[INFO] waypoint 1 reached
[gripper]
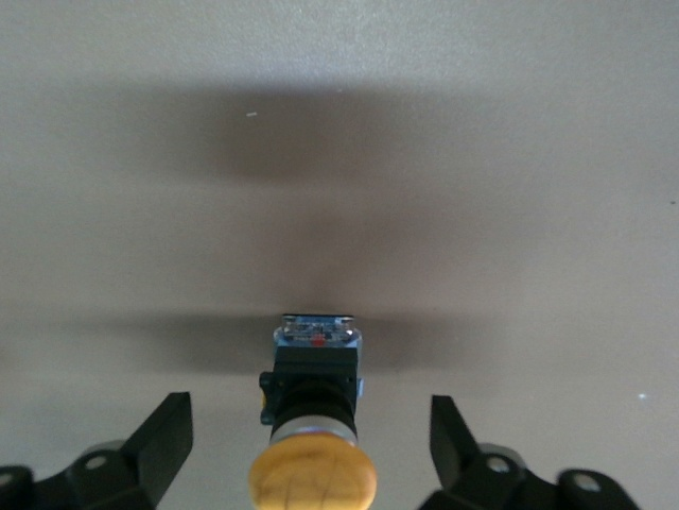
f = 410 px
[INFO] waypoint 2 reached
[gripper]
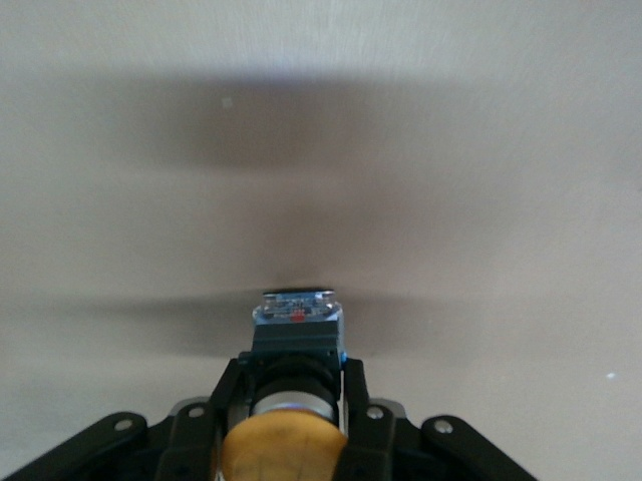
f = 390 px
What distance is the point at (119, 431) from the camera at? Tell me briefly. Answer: Around 103 mm.
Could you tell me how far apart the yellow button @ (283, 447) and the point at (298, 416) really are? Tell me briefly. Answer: Roughly 9 mm.
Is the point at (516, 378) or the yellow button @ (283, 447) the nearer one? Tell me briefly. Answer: That's the yellow button @ (283, 447).
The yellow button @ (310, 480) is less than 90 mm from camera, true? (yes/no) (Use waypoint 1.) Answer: no
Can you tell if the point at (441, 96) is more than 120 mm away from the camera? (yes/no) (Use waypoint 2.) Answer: yes
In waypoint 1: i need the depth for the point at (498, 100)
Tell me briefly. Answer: Estimated at 155 mm.
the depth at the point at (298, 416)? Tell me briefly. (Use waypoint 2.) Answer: I'd estimate 108 mm.
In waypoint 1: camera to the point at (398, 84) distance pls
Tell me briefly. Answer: Around 151 mm.
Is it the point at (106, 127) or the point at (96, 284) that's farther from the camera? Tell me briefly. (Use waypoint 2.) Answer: The point at (96, 284) is further.
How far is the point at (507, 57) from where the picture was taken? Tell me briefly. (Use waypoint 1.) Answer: 150 mm, roughly.
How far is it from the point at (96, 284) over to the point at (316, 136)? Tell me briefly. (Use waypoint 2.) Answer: Somewhere around 117 mm.
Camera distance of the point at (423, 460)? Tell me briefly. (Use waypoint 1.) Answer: It's 224 mm away.
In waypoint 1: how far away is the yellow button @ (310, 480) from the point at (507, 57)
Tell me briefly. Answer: They're about 157 mm apart.
